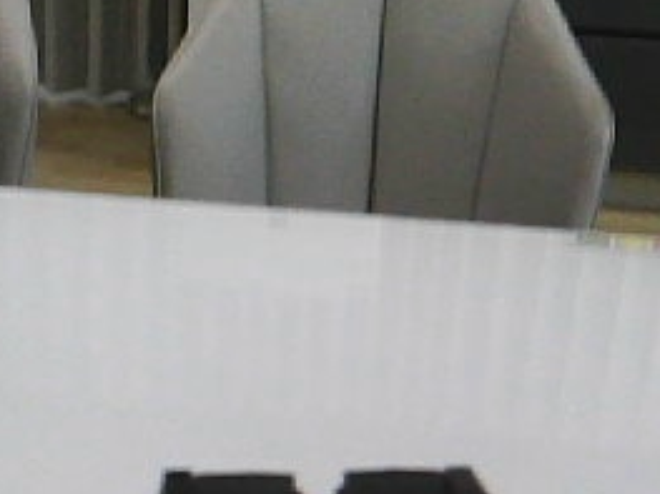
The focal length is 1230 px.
> Estimate the distance between the camera and pixel column 470, row 425. (in feet) Round it. Leave out the unit.
2
> What distance separates pixel column 169, row 307 from pixel column 375, row 31 (feet)? Round it. Leave out the unit.
2
> distance from camera to pixel column 367, row 111 (feet)? Round it. Leave out the unit.
5
> Which of pixel column 563, row 63 and pixel column 169, row 307 is at the greater distance from the camera?
pixel column 563, row 63
